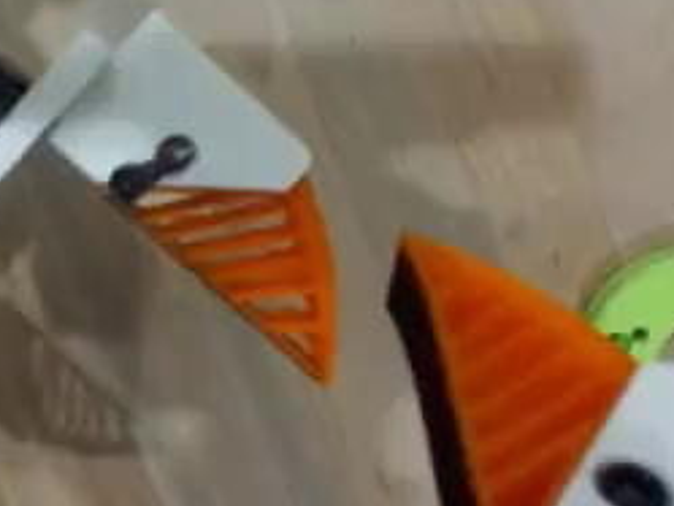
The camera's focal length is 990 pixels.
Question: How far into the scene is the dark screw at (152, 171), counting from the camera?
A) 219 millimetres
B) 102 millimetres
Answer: A)

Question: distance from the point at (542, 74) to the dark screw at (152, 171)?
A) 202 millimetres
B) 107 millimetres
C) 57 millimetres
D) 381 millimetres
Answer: A)

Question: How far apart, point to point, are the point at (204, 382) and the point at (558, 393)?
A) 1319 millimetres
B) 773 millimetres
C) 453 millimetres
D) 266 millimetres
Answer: D)

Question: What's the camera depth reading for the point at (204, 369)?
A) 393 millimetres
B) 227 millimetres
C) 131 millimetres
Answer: A)

